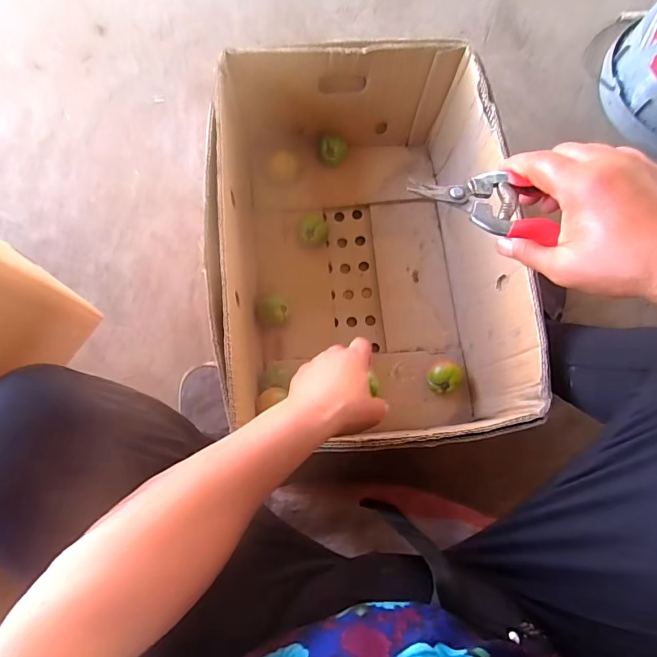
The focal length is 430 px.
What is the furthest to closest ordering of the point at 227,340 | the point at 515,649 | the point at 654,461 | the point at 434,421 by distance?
the point at 434,421 > the point at 227,340 > the point at 654,461 > the point at 515,649

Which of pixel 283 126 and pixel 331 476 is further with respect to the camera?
pixel 283 126

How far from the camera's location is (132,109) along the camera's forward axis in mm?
796

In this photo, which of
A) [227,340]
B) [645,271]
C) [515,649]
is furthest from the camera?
[227,340]

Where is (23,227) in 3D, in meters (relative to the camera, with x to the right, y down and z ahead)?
(-0.518, -0.171, 0.734)

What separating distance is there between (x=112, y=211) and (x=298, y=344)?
40.5cm

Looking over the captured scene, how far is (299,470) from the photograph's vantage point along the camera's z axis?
56.6cm

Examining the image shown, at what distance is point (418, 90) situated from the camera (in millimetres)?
653

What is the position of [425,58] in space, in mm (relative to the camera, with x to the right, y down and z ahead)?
(134, -372, 597)

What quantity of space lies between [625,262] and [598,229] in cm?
2.5

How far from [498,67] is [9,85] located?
0.941 meters

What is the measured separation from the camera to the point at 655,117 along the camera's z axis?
74.3 centimetres

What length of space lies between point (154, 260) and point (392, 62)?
0.476 meters

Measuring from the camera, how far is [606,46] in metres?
0.848

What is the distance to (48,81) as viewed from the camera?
2.691 ft

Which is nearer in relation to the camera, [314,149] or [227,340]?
[227,340]

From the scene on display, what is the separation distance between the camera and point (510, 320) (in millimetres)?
550

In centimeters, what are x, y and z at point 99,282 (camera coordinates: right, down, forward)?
(-38.6, -7.7, 72.8)

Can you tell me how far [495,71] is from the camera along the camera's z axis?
85.7 centimetres

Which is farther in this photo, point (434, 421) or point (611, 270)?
point (434, 421)

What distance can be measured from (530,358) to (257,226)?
18.16 inches

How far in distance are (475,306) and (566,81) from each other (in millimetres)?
543

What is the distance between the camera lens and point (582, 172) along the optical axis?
0.871 ft
